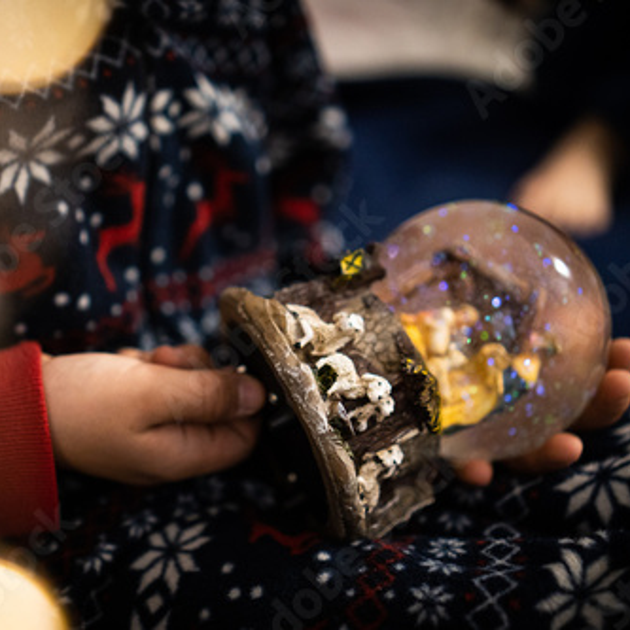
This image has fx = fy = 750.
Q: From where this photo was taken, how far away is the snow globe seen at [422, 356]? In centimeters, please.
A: 25.6 cm.
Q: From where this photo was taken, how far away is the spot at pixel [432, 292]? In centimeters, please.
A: 28.5 cm.
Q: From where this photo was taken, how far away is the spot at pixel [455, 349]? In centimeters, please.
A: 27.6 cm.
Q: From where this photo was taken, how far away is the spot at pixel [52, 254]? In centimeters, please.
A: 29.7 cm.
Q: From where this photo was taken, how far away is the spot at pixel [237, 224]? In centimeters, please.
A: 38.2 cm.
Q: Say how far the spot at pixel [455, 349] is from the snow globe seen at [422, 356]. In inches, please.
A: 1.0 in.
